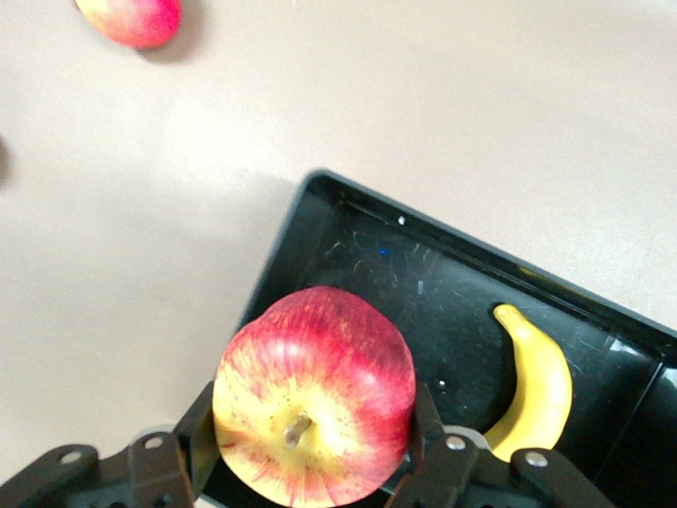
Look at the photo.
Input: Is the point at column 248, row 55 out past 8 inches from the camera? True or false?
Output: true
Input: The point at column 388, row 253 and the point at column 28, row 369: which is further from the camera?
Output: the point at column 28, row 369
Input: Depth of the point at column 618, row 458 from the viewer?
Output: 13.1 inches
Input: How far does the point at column 636, row 104 lie from the point of view of this shot?
Output: 12.7 inches
Input: Work out how far the point at column 344, row 132 is from the camera's viewpoint.
Output: 14.0 inches
Input: Let me check the distance from the point at column 374, row 324 to the point at column 248, row 55.
Output: 12.4 inches
